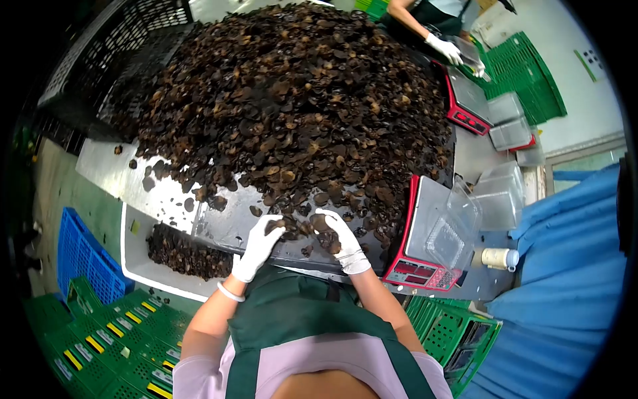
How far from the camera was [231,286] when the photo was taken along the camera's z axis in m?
0.38

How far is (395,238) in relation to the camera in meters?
0.57

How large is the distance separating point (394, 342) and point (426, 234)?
1.099 feet

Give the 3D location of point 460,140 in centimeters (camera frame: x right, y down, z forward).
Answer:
(65.6, -29.8, 76.0)

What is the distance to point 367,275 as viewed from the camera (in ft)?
1.40

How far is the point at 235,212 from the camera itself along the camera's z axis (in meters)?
0.49

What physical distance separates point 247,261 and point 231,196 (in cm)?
18.0

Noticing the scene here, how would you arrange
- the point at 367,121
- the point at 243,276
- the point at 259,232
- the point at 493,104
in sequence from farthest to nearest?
the point at 493,104
the point at 367,121
the point at 259,232
the point at 243,276

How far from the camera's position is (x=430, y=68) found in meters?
0.72

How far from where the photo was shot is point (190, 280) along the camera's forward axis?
765mm

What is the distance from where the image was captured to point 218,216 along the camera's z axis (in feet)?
1.58

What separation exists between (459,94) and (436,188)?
19.11 inches

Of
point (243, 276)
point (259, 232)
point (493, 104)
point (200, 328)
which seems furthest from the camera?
point (493, 104)

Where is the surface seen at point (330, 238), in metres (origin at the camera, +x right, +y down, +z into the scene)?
(0.023, 0.075, 0.446)

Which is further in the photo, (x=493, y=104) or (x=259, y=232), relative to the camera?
(x=493, y=104)

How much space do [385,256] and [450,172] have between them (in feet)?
1.36

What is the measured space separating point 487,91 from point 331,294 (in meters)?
1.71

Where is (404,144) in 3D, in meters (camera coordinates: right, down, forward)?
(0.258, -0.182, 0.566)

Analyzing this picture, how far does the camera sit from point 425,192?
0.50 m

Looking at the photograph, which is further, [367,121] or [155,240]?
[155,240]

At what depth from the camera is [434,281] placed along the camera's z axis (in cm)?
54.3

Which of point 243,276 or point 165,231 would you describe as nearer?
point 243,276

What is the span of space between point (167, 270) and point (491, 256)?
1495mm
